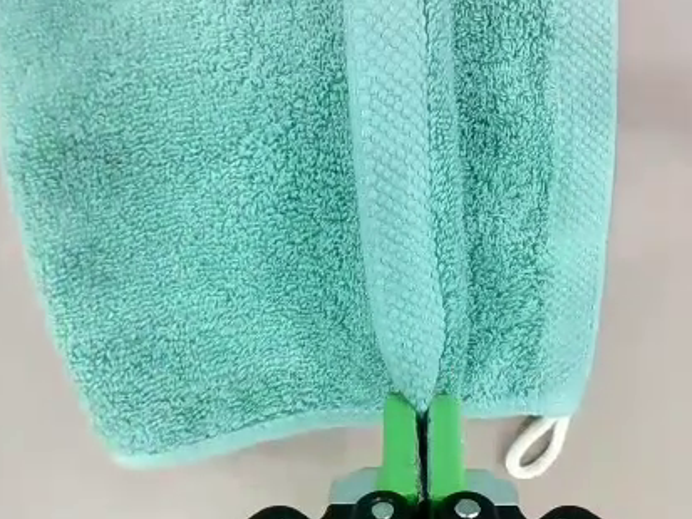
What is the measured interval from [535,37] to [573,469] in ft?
0.515

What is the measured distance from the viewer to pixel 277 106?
16.3 centimetres

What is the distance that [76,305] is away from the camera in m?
0.173

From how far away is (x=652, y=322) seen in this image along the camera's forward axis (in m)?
0.185

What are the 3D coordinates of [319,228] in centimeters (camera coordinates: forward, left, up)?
(17.2, 0.8, 0.9)

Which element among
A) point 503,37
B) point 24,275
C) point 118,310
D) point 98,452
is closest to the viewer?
point 503,37

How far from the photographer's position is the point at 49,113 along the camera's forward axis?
0.157 meters

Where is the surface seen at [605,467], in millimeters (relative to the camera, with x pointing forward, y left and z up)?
(209, -99, -81)

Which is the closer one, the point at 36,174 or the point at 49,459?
the point at 36,174

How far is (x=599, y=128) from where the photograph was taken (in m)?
0.160

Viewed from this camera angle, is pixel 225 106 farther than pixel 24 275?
No

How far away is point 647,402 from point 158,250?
17.5cm

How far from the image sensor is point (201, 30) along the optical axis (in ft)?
0.505

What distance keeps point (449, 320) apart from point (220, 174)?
0.247 ft

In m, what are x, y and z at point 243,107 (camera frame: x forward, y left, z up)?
(0.162, 0.029, 0.042)

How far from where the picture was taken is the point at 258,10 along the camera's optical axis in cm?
15.3

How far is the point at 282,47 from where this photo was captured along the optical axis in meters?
0.157

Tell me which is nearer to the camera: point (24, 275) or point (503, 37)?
point (503, 37)

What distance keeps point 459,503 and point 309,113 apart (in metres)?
0.109

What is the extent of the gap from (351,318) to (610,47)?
0.108 meters

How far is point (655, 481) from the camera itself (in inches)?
8.34

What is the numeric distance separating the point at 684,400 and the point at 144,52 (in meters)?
0.215

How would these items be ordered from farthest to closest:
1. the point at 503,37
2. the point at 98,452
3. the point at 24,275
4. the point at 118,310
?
the point at 98,452
the point at 24,275
the point at 118,310
the point at 503,37
